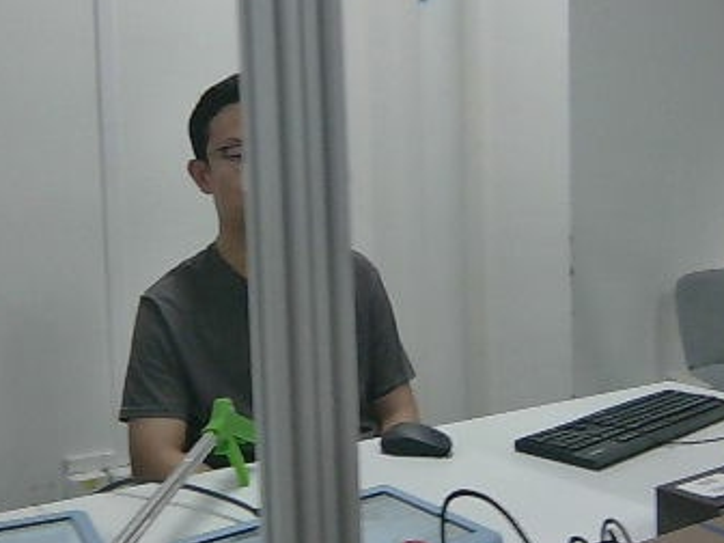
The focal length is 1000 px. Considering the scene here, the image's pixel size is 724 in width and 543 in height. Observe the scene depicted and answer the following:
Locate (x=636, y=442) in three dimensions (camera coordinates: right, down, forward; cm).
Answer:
(36.6, 22.8, 134.2)

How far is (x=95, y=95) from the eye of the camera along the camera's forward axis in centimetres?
238.7

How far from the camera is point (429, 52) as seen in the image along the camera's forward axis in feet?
9.329

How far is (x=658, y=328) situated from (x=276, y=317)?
208.7 centimetres

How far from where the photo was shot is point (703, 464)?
127.3cm

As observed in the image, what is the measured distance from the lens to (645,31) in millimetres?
2441

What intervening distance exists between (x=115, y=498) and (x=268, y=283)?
23.34 inches

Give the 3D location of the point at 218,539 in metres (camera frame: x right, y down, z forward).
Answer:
(-0.136, 0.254, 0.964)

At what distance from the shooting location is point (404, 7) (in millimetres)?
2798

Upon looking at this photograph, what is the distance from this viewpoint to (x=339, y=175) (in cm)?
60.7

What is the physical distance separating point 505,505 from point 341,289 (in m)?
0.575

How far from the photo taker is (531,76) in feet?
8.762

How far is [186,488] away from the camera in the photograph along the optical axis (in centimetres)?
113.3

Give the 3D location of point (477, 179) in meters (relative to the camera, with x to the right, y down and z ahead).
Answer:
(0.335, -0.266, 2.892)

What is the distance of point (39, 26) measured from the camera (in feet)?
7.575
